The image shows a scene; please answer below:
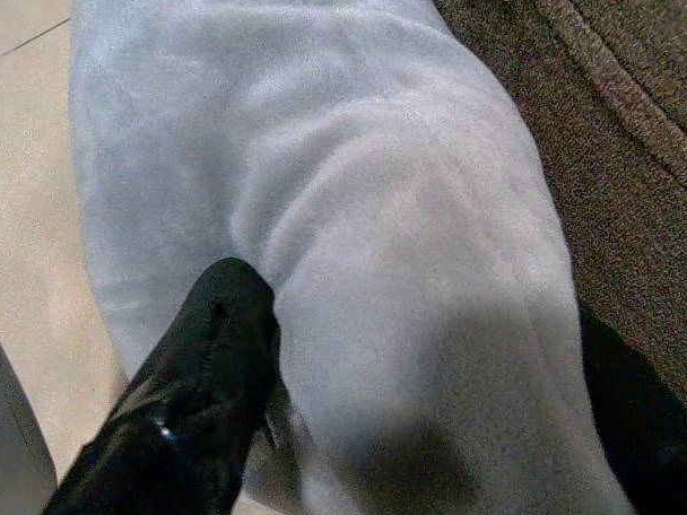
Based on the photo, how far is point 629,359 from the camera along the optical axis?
0.064m

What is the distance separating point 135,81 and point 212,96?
2.4 centimetres

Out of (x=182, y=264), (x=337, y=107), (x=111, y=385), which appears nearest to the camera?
(x=337, y=107)

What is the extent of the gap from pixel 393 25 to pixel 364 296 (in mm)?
62

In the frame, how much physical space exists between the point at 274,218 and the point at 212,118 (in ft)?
0.095

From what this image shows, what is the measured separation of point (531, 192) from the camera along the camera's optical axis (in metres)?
0.075

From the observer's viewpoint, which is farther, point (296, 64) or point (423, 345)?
point (296, 64)

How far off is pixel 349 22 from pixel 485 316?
0.218ft

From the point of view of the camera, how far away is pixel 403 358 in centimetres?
6.1

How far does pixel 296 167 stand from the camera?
0.078 meters

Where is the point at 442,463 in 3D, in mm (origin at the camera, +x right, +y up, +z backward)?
(13, -27, -60)

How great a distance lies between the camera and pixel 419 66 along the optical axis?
0.289ft

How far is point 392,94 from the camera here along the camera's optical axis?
0.267 ft

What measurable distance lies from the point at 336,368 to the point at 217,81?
63 mm

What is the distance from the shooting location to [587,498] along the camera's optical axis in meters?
0.059

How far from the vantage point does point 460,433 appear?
60 mm

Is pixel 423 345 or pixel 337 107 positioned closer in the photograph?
pixel 423 345

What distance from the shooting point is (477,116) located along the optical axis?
81 millimetres

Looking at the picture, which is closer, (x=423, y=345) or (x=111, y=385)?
(x=423, y=345)

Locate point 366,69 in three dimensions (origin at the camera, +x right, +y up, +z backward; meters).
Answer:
(0.004, 0.035, -0.085)

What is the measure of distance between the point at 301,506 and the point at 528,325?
0.050 metres

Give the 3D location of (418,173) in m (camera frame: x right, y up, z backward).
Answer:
(0.011, 0.012, -0.067)

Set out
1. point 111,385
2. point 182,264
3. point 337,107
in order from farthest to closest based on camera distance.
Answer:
point 111,385 → point 182,264 → point 337,107
